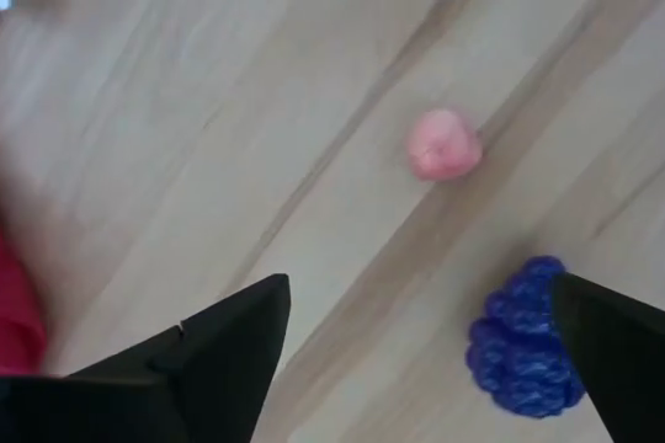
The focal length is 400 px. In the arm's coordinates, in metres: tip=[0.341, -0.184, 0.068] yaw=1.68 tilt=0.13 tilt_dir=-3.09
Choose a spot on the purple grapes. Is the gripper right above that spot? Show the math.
Purple grapes: at (521, 341)
Where the gripper would land: (409, 231)
Gap right in the image ~ 0.040 m
Gap up in the image ~ -0.035 m
Image right, in the arm's axes = (cos(yaw), sin(yaw)) = (cos(1.68), sin(1.68)) = (-0.109, 0.994)
Image up, in the arm's axes = (-sin(yaw), cos(yaw)) = (-0.994, -0.109)
Move = gap right * image right + gap up * image up = 0.040 * (-0.109, 0.994) + (-0.035) * (-0.994, -0.109) = (0.030, 0.044) m
New position = tip + move = (0.341, -0.184) + (0.030, 0.044) = (0.371, -0.140) m
Distance to move = sqrt(0.030**2 + 0.044**2) = 0.053 m
Lined up (within 0.02 m)? 0.053 >= 0.02, so no
